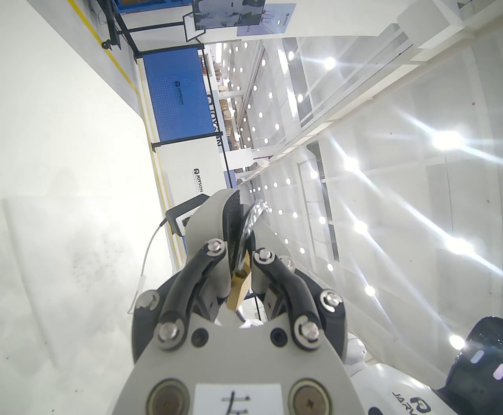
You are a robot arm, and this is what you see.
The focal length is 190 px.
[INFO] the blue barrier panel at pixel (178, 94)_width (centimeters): 92
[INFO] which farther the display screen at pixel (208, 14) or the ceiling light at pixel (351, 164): ceiling light
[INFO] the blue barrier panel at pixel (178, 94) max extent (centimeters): 149
